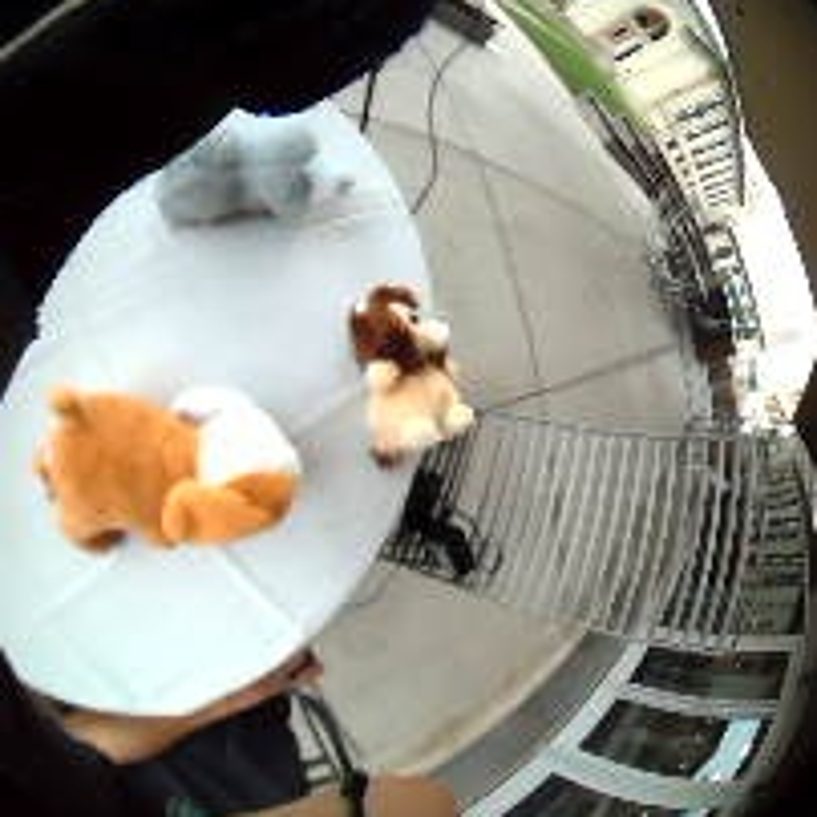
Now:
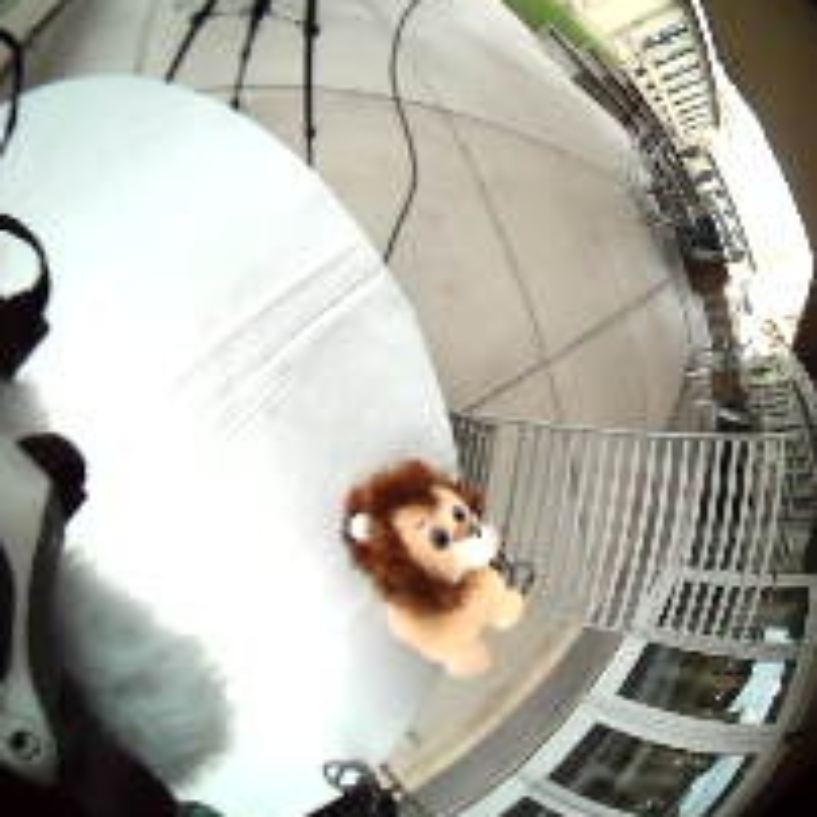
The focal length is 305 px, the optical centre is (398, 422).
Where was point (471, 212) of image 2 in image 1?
[488, 248]
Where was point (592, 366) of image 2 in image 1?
[586, 406]
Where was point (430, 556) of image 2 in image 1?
[400, 321]
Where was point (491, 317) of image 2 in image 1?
[494, 341]
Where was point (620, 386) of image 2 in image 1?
[613, 431]
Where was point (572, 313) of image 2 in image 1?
[571, 354]
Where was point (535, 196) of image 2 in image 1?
[551, 245]
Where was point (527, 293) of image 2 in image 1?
[531, 327]
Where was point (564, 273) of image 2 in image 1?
[568, 316]
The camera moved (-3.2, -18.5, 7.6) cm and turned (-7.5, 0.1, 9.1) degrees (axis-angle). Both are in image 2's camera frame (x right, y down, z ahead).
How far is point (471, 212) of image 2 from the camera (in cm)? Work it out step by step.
In image 1: (488, 248)
Lens distortion: too large to triangulate
Depth ≈ 130.3 cm
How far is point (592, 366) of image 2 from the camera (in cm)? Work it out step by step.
In image 1: (586, 406)
Lens distortion: too large to triangulate
Depth ≈ 173.6 cm
